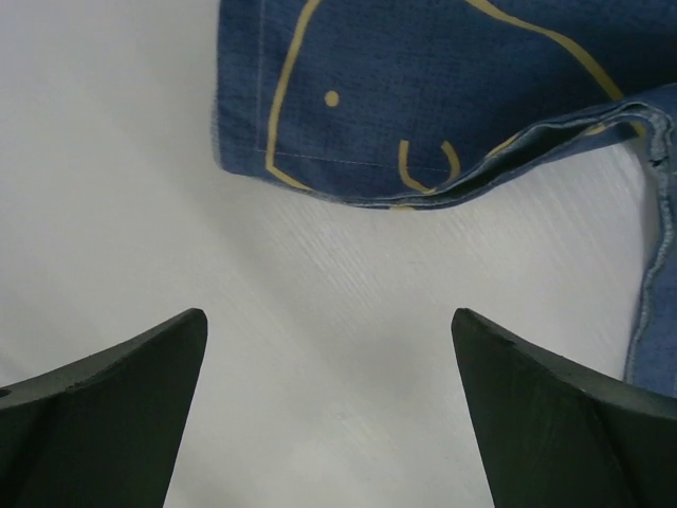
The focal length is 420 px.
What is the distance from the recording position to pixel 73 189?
0.27m

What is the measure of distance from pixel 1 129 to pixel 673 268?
37.8 cm

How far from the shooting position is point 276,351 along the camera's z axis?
28.6 cm

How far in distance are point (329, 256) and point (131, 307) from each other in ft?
0.58

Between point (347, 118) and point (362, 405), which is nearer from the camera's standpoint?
point (347, 118)

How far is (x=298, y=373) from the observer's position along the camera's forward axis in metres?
0.29

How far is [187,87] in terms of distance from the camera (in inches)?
8.15

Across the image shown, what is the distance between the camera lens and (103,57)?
21.3 centimetres

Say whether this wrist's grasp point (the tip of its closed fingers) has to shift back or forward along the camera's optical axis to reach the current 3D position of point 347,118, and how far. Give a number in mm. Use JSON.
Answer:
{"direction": "forward", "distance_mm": 40}

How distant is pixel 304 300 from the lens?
0.832 feet

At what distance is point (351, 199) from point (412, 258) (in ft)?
0.15

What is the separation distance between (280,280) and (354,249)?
5.5cm

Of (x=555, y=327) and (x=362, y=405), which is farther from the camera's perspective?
(x=362, y=405)

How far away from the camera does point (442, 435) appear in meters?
0.28

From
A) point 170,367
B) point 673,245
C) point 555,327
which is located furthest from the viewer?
point 555,327

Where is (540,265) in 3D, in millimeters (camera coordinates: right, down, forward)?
(96, 4, 197)

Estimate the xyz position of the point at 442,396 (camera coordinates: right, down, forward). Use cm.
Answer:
(6.5, 8.7, 25.8)

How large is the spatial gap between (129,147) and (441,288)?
193 mm

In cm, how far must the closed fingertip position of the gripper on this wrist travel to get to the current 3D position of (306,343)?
13.0

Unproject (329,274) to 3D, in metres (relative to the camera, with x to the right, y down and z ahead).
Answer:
(-0.005, 0.010, 0.238)

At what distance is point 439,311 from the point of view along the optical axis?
22.8cm

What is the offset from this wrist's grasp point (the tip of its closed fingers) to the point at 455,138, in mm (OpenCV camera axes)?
(54, -72, 30)

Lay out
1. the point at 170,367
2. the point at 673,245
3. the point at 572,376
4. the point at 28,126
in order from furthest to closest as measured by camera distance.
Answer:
1. the point at 28,126
2. the point at 673,245
3. the point at 170,367
4. the point at 572,376

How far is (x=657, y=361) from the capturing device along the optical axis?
0.20 meters

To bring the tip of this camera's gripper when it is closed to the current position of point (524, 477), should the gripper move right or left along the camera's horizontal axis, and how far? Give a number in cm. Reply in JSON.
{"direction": "right", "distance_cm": 4.6}

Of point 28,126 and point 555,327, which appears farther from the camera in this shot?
point 28,126

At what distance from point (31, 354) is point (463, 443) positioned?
407 mm
